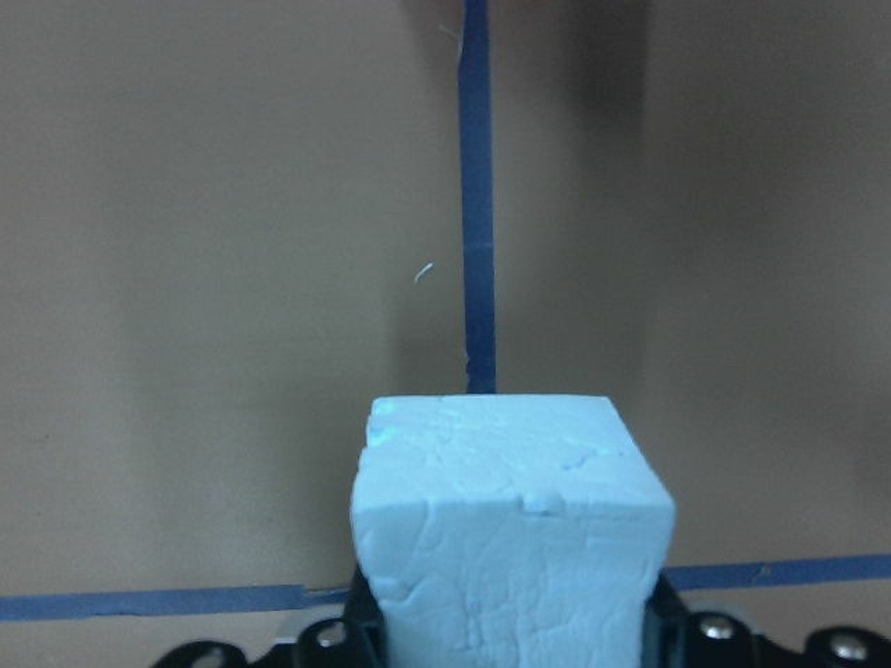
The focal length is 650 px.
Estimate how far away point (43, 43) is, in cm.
20.7
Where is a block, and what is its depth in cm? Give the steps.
Position in the image: (511, 515)
Endpoints: (354, 531), (670, 531)
Apparent size = 670 - 354 = 316 px
Real size ~ 6.1 cm
Distance from the camera = focal length * real size / apparent size = 650 * 6.1 / 316 = 12.5 cm
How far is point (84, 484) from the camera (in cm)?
23.4
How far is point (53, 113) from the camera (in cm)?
21.0
